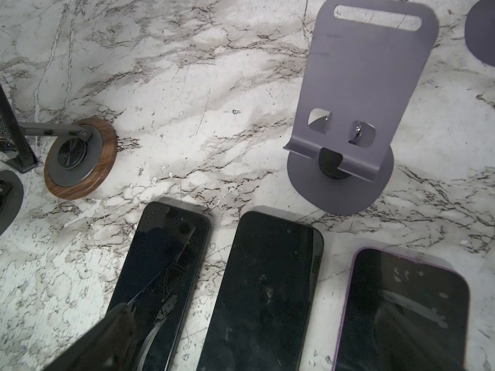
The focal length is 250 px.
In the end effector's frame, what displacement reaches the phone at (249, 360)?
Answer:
Left 0.6 cm; down 10.1 cm; forward 4.5 cm
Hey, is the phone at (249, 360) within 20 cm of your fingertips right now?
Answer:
Yes
